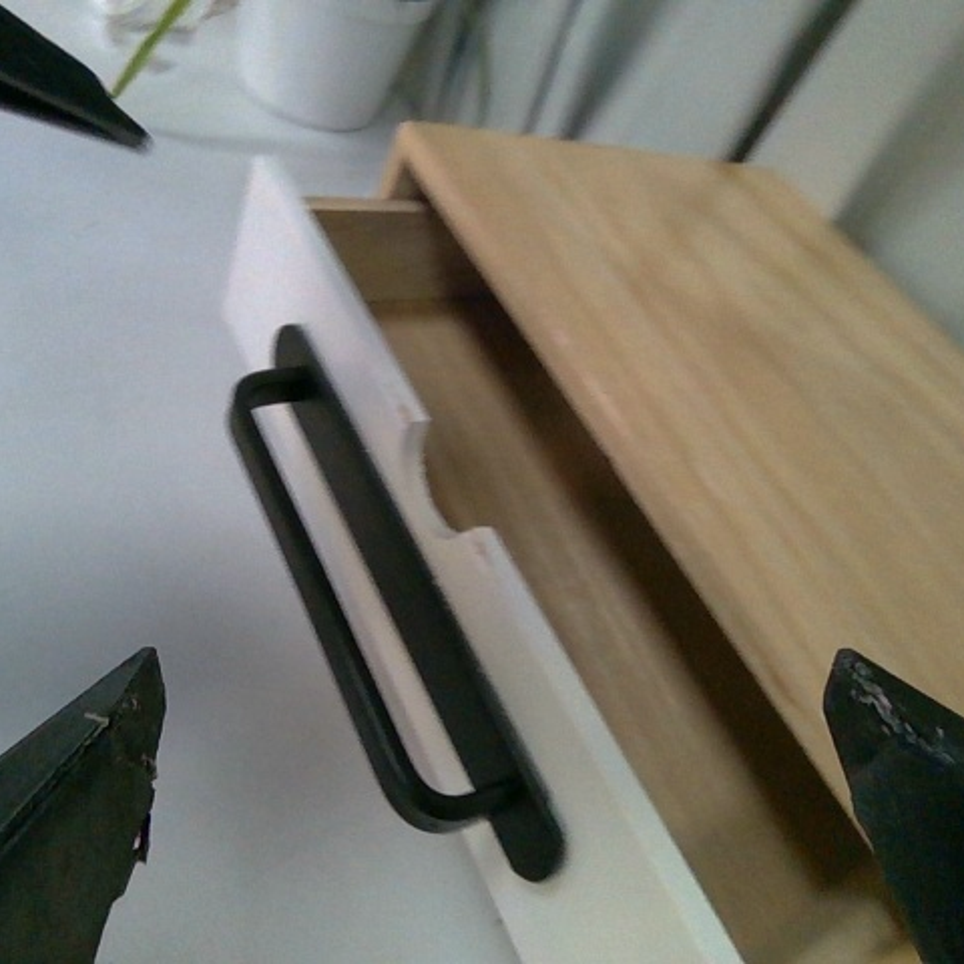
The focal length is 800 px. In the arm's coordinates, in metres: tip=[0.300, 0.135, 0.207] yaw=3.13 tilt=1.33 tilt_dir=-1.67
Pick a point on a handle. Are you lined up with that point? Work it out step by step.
Handle: at (509, 798)
Where the gripper would land, going straight down: (323, 861)
Offset right in the image: about 0.062 m
Offset up in the image: about 0.041 m
Image right, in the arm's axes = (cos(yaw), sin(yaw)) = (cos(3.13), sin(3.13)) = (-1.000, 0.012)
Image up, in the arm's axes = (-sin(yaw), cos(yaw)) = (-0.012, -1.000)
Move = offset right * image right + offset up * image up = 0.062 * (-1.000, 0.012) + 0.041 * (-0.012, -1.000) = (-0.062, -0.040) m
Goal = tip + move = (0.300, 0.135) + (-0.062, -0.040) = (0.238, 0.095) m
Length of the move = sqrt((-0.062)^2 + (-0.040)^2) = 0.074 m
Lined up (within 0.02 m)? 0.074 >= 0.02, so no
